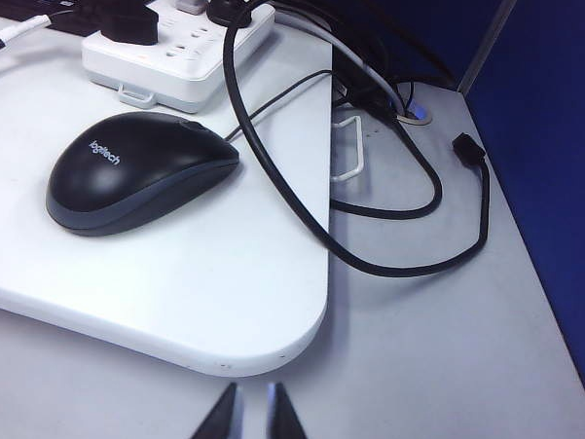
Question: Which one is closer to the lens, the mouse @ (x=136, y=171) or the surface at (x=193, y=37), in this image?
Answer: The mouse @ (x=136, y=171) is the nearer one.

